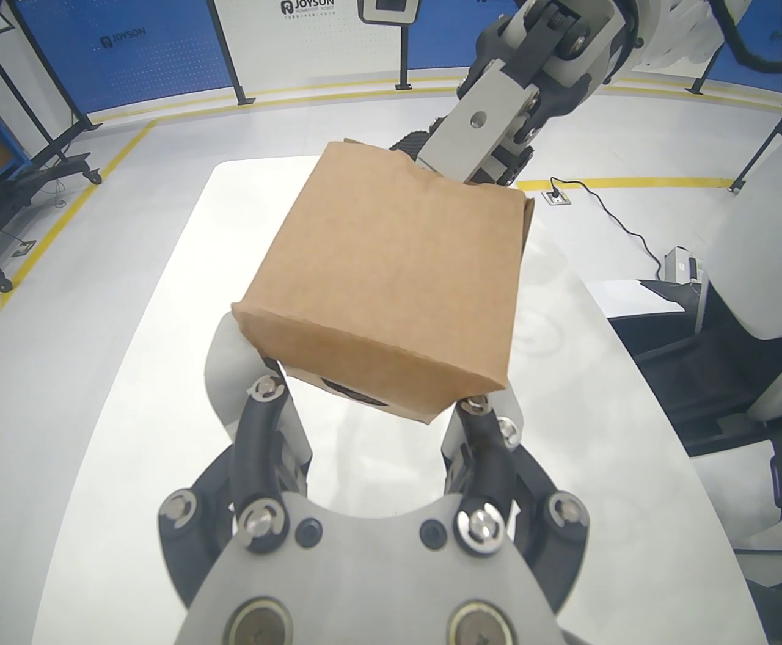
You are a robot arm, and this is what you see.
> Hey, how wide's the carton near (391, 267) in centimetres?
8
